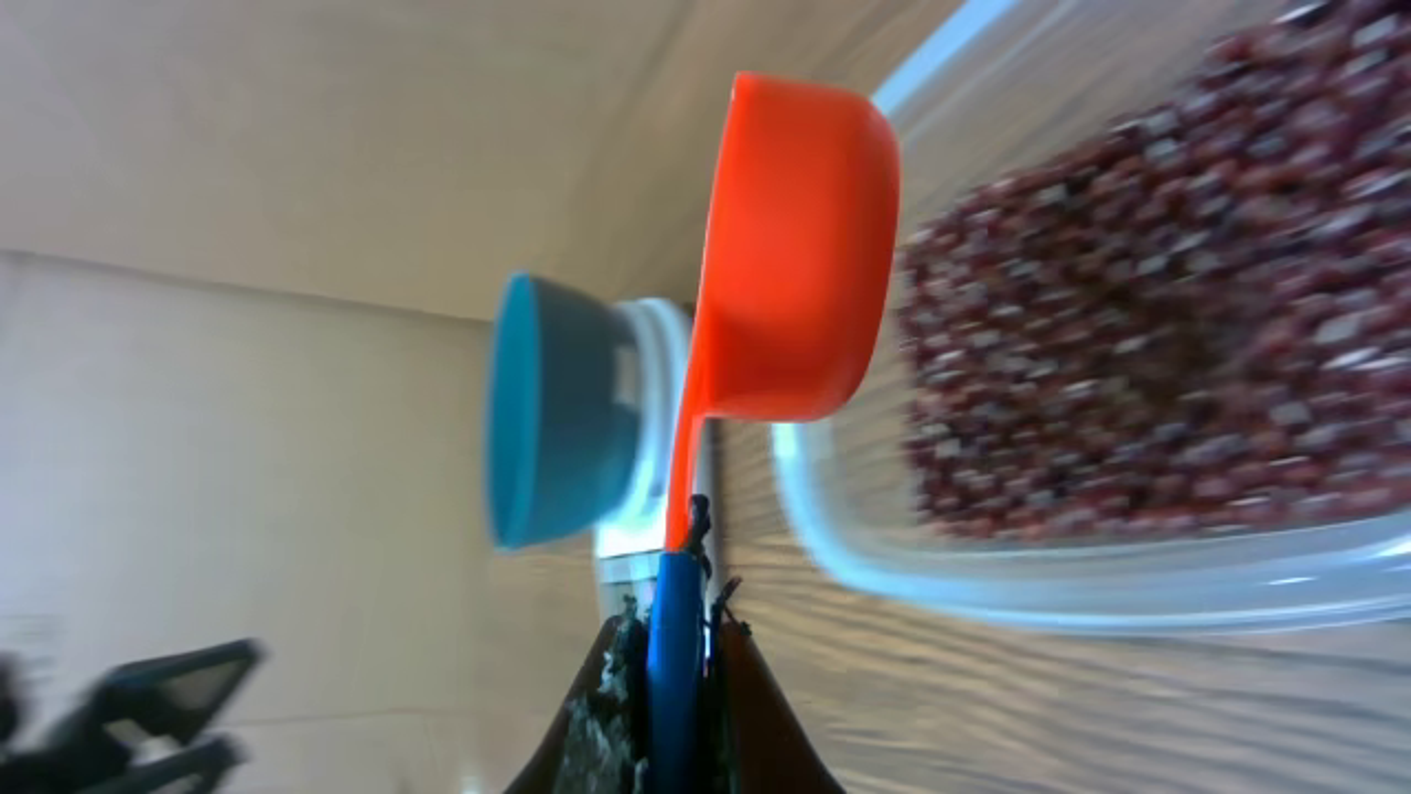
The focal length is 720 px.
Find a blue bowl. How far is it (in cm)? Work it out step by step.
Position in the image: (561, 448)
Edge pixels: (558, 537), (568, 290)
Size in pixels = √((568 − 558)² + (537 − 290)²) = 247 px
Physical size ≈ 13.7 cm
Distance = focal length × physical size / size in pixels = 720 × 13.7 / 247 = 39.9 cm
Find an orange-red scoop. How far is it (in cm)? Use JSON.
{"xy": [801, 232], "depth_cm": 11.0}
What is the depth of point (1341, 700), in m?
0.141
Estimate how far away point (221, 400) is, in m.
1.029
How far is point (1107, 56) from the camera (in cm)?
19.9
